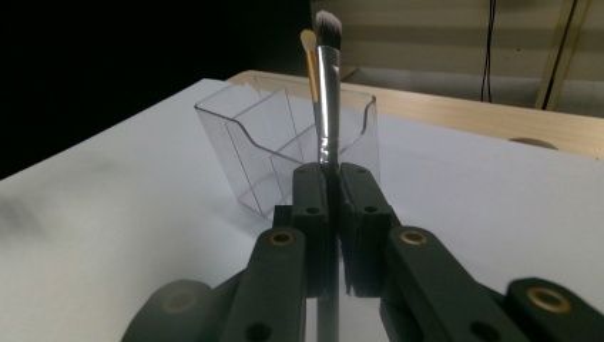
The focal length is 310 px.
The makeup brush @ (328, 86) is at a depth of 9.6 cm.
From the viewpoint of this photo, the surface at (355, 191) is 8.4 cm away.
Straight-line distance, the surface at (227, 154) to the surface at (238, 19): 127.7 cm.
The distance between the camera and the surface at (234, 153) comes out to 23.1 cm.
Comparing the surface at (227, 154) with the surface at (570, 74), the object at greater depth is the surface at (570, 74).
